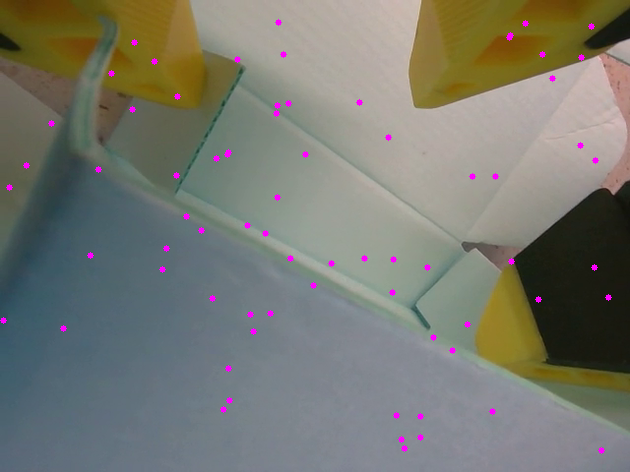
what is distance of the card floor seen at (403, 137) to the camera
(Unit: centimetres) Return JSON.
{"result_cm": 17.4}
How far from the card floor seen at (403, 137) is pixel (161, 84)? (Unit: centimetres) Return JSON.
{"result_cm": 12.2}
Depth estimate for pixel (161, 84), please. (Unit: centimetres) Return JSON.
{"result_cm": 7.6}
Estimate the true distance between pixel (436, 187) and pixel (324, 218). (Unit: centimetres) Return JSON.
{"result_cm": 6.3}
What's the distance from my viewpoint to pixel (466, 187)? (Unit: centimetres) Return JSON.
{"result_cm": 19.7}
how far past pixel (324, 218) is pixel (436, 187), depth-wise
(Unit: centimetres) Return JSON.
{"result_cm": 2.5}
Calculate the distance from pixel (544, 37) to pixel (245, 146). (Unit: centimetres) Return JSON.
{"result_cm": 10.2}
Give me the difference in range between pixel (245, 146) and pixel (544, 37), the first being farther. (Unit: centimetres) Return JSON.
{"result_cm": 7.9}
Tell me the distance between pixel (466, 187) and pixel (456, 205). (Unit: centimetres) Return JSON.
{"result_cm": 1.1}
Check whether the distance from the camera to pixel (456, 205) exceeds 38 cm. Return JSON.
{"result": false}
